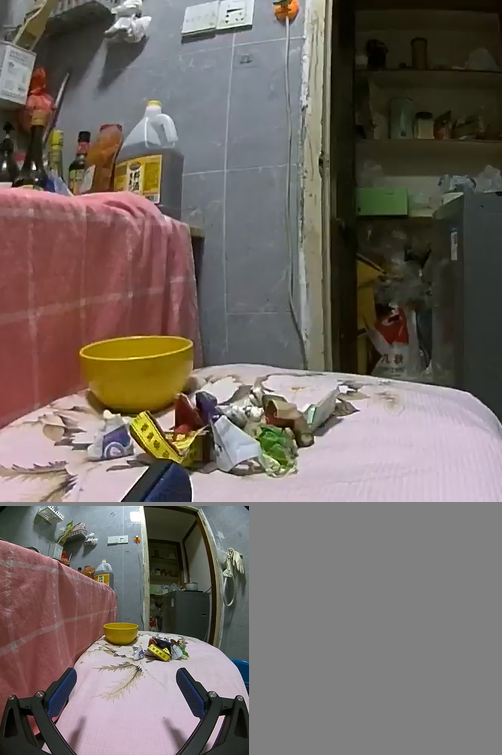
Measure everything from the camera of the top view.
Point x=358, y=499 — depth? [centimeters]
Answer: It's about 24.1cm away.
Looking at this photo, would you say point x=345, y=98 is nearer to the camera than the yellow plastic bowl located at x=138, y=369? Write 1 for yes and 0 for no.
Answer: 0
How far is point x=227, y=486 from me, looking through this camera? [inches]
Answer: Point x=227, y=486 sits about 10.9in away.
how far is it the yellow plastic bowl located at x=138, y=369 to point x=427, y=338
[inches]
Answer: Around 58.6in, point to point.
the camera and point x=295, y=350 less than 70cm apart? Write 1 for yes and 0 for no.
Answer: 0
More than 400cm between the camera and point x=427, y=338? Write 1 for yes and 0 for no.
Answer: 0
